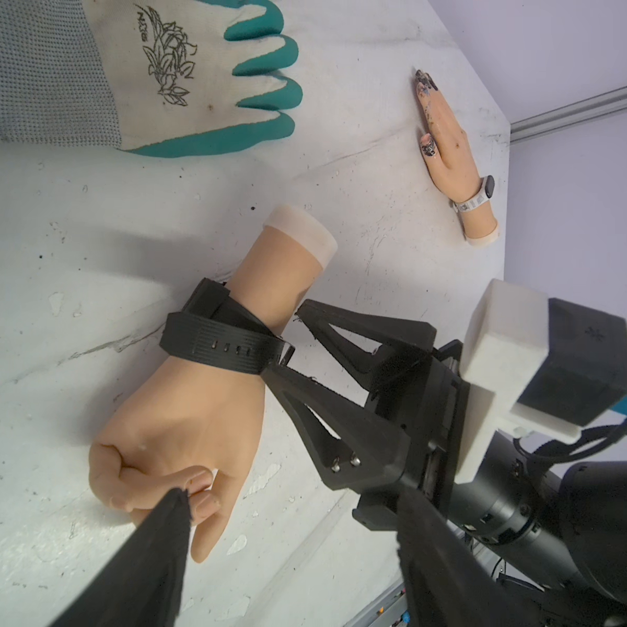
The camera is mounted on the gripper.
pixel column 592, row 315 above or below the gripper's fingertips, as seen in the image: Above.
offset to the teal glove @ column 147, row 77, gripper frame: 0.089 m left / 0.109 m up / 0.182 m forward.
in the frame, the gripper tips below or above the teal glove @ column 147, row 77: Below.
